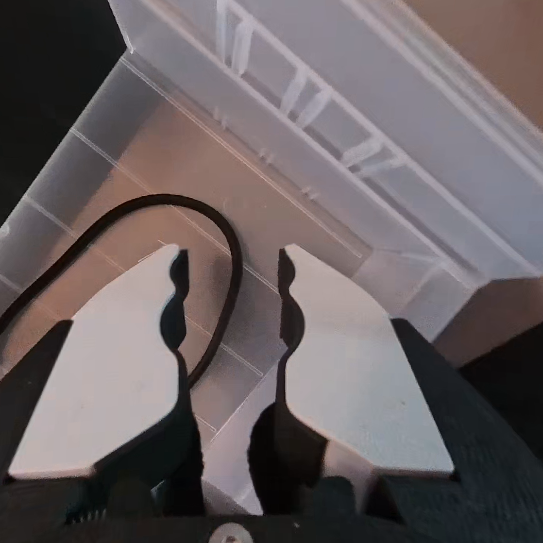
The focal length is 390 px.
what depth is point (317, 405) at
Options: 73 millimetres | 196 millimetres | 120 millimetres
73 millimetres
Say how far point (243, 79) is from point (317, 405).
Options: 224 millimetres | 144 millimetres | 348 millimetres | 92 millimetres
92 millimetres
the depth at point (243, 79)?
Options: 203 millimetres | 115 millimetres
115 millimetres
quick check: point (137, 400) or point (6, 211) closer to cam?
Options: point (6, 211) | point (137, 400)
point (137, 400)
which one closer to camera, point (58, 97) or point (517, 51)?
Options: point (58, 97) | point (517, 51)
point (58, 97)
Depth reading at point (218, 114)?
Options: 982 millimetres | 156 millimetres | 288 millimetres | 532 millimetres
156 millimetres
